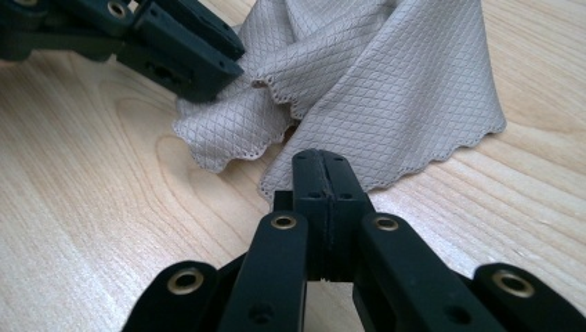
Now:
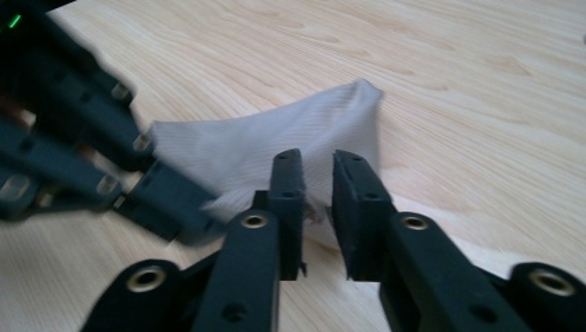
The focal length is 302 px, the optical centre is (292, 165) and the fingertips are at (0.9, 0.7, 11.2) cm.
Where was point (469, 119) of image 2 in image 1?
[565, 12]
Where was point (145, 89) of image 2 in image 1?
out of view
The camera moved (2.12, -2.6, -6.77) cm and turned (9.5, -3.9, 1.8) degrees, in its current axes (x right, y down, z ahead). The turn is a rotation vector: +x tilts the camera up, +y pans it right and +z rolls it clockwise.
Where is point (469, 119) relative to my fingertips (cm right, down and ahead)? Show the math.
Same point in image 1: (565, 12)
Lens distortion: small
Without the rotation = (565, 12) rotated by (-9.5, 3.9, -1.8) degrees = (579, 55)
Shift in x = 579 - 469 = 110 px
Pixels from centre = 579 - 292 = 287 px
Depth = (focal length * move right - pixels from centre * move ahead) / shift = (302 * 2.12 - 287 * (-6.77)) / 110 = (640.24 - (-1942.99)) / 110 = 2583.23 / 110 = 23.5 cm
Right of the camera = (x - centre x) * depth / focal length = (469 - 292) * 23.5 / 302 = 13.8 cm
Down from the camera = (y - centre y) * depth / focal length = (119 - 165) * 23.5 / 302 = -3.6 cm
From the fingertips = (right, down, depth) - fingertips = (13.8, -3.6, 23.5) - (0.9, 0.7, 11.2) = (12.9, -4.3, 12.3) cm
Would closing now pinch that exact spot? no
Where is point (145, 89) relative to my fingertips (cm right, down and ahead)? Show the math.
Same point in image 1: out of view, so can't triangulate
Depth: about 28.4 cm
Right of the camera: about -13.9 cm
Down from the camera: about -7.3 cm
From the fingertips = (right, down, depth) - fingertips = (-13.9, -7.3, 28.4) - (0.9, 0.7, 11.2) = (-14.8, -8.0, 17.2) cm
Would closing now pinch that exact spot? no
